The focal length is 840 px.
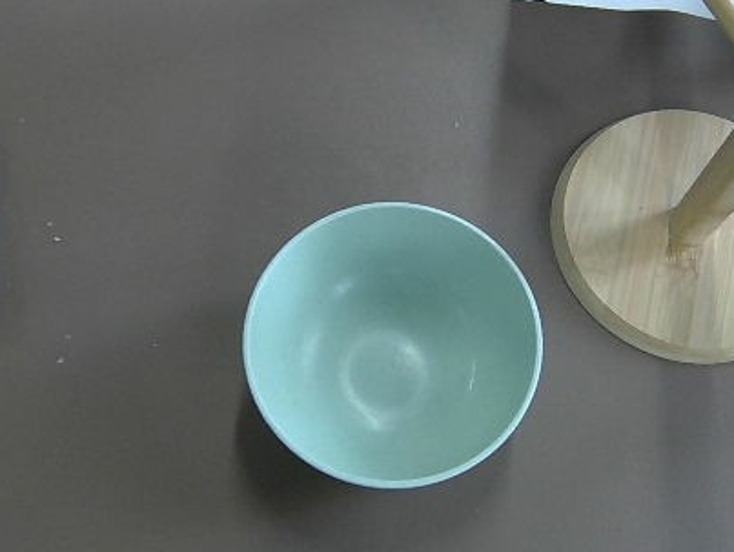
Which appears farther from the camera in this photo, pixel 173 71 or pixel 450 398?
pixel 173 71

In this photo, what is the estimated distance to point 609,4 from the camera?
64.2cm

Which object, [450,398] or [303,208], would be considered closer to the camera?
[450,398]

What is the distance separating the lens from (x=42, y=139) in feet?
1.57

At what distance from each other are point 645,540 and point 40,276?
1.087 ft

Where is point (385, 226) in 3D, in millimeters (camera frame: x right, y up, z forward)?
(9, 24, 404)

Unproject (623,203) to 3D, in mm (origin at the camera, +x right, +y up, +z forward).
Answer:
(140, 40, 451)

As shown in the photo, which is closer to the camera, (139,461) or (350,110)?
(139,461)

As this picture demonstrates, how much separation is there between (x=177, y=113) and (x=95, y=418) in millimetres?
176

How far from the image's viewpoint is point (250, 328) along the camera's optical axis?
376 mm

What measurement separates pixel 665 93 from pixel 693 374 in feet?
0.56

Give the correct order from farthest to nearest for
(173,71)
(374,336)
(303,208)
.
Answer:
(173,71)
(303,208)
(374,336)

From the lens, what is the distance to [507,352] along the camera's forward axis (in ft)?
1.27

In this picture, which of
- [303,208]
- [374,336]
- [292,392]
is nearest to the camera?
[292,392]

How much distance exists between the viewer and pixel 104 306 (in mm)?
442

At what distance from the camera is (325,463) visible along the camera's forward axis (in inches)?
14.03

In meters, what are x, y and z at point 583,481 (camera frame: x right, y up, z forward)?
(0.106, -0.101, 0.406)

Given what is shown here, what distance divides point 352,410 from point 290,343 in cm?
4.5

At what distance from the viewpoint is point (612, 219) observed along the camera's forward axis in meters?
0.45

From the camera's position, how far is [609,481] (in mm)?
406

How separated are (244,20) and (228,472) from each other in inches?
10.51

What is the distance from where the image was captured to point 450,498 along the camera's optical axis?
40.4 cm

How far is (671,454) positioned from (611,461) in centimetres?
3.1
